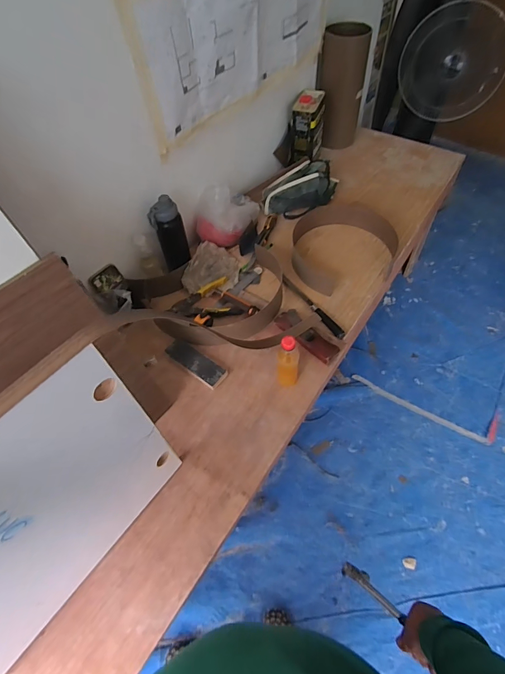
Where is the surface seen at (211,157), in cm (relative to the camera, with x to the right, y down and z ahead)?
(-12.2, -54.1, 106.6)

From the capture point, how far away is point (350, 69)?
1277 mm

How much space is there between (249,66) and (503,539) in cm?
164.1

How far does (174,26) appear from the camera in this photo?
76.7cm

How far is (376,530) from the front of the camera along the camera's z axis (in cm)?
125.9

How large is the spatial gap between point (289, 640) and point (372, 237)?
111.4 centimetres

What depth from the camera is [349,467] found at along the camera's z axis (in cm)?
138.0

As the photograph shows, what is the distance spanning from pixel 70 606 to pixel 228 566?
0.656m

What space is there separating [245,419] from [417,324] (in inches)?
45.78

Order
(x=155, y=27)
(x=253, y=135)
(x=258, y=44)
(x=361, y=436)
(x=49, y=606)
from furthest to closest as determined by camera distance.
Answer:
1. (x=361, y=436)
2. (x=253, y=135)
3. (x=258, y=44)
4. (x=155, y=27)
5. (x=49, y=606)

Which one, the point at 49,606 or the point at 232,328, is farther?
the point at 232,328

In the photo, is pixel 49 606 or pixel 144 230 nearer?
pixel 49 606

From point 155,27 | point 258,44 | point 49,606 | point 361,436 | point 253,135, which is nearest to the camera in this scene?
point 49,606

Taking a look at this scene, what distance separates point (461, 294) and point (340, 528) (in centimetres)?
124.3

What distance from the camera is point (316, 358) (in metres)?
0.931

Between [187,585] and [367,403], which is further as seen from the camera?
[367,403]

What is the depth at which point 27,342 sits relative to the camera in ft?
2.092

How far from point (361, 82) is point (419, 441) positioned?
138.8cm

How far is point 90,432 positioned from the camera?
0.669 meters

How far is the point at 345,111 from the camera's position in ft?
4.549

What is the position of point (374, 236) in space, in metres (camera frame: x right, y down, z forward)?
(0.412, -0.339, 1.201)

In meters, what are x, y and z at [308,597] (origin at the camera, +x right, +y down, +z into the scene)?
(0.172, 0.791, 1.175)

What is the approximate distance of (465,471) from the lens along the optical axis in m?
1.327
